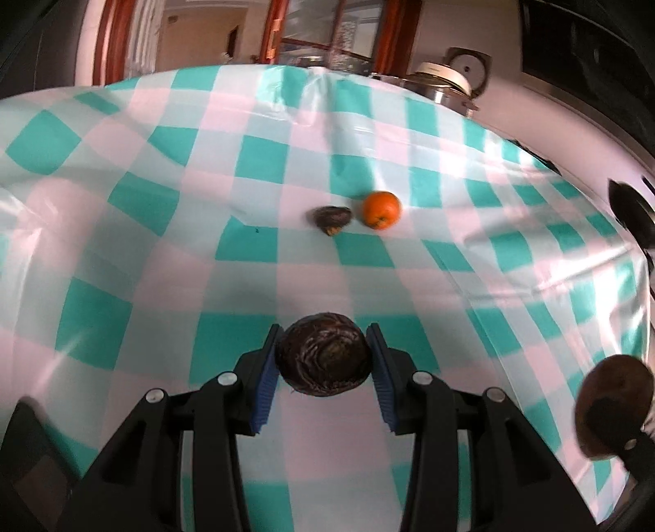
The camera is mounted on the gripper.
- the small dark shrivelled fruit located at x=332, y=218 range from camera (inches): 9.8
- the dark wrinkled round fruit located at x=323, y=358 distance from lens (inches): 3.8
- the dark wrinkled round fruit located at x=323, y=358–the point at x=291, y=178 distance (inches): 9.1
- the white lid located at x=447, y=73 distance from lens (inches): 25.7
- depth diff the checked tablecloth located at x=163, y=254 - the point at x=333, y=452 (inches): 2.4
